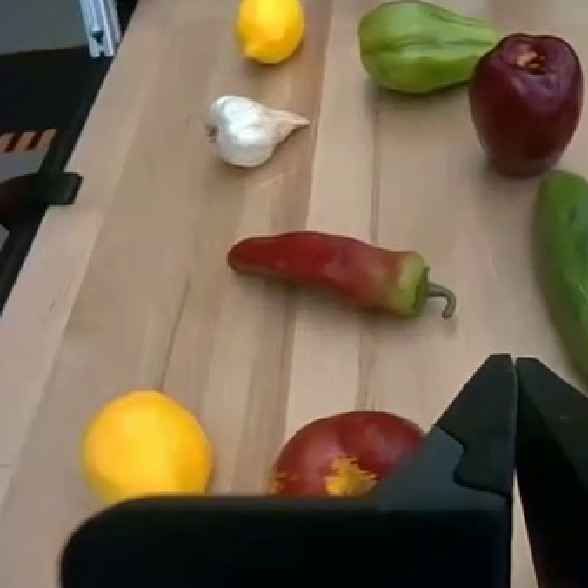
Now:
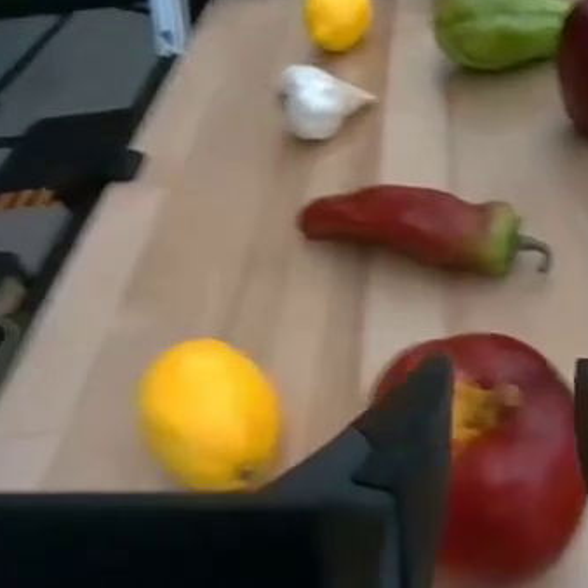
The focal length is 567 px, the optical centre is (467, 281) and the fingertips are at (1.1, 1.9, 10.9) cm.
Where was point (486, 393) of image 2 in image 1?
[364, 473]
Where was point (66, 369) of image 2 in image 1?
[16, 404]
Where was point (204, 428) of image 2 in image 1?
[139, 481]
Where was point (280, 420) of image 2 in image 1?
[211, 464]
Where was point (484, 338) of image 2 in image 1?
[367, 418]
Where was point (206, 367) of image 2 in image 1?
[140, 422]
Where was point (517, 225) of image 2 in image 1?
[426, 274]
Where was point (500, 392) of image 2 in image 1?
[376, 472]
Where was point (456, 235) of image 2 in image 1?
[371, 285]
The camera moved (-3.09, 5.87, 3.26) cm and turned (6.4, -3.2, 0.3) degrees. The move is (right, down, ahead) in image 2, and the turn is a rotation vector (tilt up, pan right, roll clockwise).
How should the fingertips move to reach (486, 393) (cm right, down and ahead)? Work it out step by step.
Same point in image 1: (364, 473)
Lens distortion: small
With the camera's turn undone = (364, 473) rotated by (-6.4, 3.2, -0.3) degrees = (394, 545)
Parallax in y = 545 - 393 = 152 px
Pixels from centre = 545 - 281 = 264 px
Depth = (focal length * move down - pixels from centre * move ahead) / parallax = (567 * 5.87 - 264 * 3.26) / 152 = (3328.29 - 860.64) / 152 = 2467.65 / 152 = 16.2 cm
Right of the camera = (x - centre x) * depth / focal length = (486 - 467) * 16.2 / 567 = 0.5 cm
Down from the camera = (y - centre y) * depth / focal length = (393 - 281) * 16.2 / 567 = 3.2 cm
Offset = (right, down, depth) - fingertips = (0.5, 3.2, 16.2) - (1.1, 1.9, 10.9) = (-0.6, 1.3, 5.3) cm
Would closing now pinch that exact spot? no
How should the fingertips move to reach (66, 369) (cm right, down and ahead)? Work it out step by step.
Same point in image 1: (16, 404)
Lens distortion: small
With the camera's turn undone = (16, 404) rotated by (-6.4, 3.2, -0.3) degrees = (54, 468)
Parallax in y = 468 - 369 = 99 px
Pixels from centre = 468 - 281 = 187 px
Depth = (focal length * move down - pixels from centre * move ahead) / parallax = (567 * 5.87 - 187 * 3.26) / 99 = (3328.29 - 609.62) / 99 = 2718.67 / 99 = 27.5 cm
Right of the camera: about -19.7 cm
Down from the camera: about 4.3 cm
Offset = (right, down, depth) - fingertips = (-19.7, 4.3, 27.5) - (1.1, 1.9, 10.9) = (-20.8, 2.4, 16.6) cm
Would closing now pinch that exact spot? no
